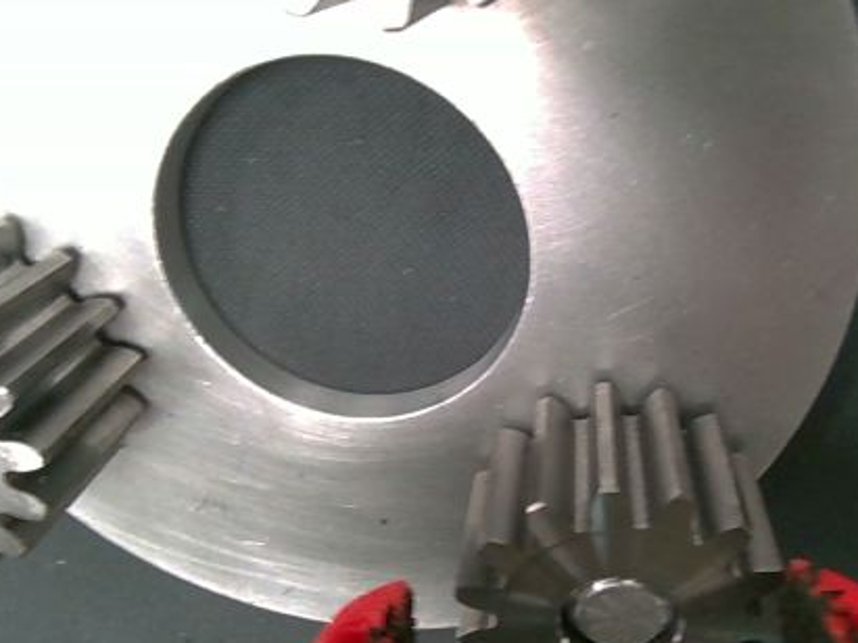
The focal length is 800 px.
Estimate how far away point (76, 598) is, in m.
0.141
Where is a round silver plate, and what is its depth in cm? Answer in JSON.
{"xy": [666, 84], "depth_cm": 9.0}
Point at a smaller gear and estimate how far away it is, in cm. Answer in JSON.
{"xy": [618, 573], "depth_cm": 9.5}
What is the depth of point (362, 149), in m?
0.101
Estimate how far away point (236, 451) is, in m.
0.117
